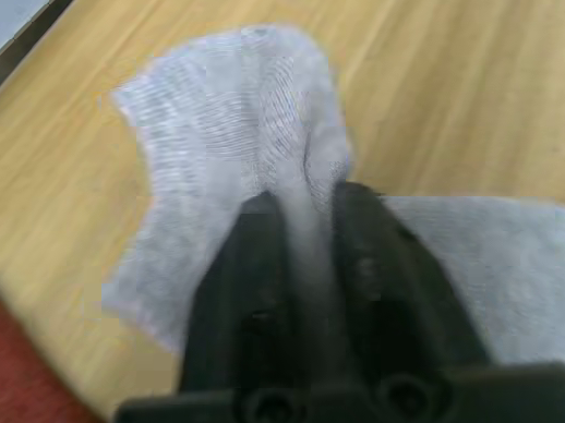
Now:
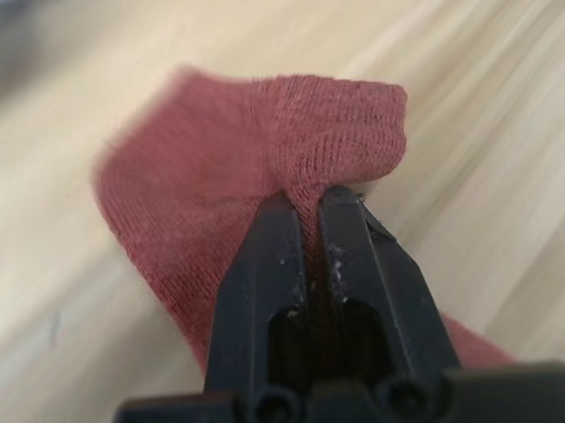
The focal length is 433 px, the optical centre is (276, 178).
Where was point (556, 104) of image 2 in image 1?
out of view
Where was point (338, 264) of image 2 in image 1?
on the gripper
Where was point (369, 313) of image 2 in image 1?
on the gripper
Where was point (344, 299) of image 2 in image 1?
on the gripper
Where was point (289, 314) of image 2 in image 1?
on the gripper
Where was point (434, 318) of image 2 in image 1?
on the gripper
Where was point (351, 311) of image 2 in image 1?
on the gripper
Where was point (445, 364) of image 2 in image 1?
on the gripper
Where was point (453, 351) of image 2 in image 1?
on the gripper
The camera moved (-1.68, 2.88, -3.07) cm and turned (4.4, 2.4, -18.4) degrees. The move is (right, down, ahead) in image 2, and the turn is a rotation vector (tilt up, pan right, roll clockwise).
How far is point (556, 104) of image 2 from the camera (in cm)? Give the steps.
Same point in image 1: out of view, so can't triangulate
Depth by eye ≈ 16.6 cm
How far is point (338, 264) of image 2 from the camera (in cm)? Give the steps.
Same point in image 1: it moves with the camera, so can't triangulate
Depth by eye ≈ 6.9 cm
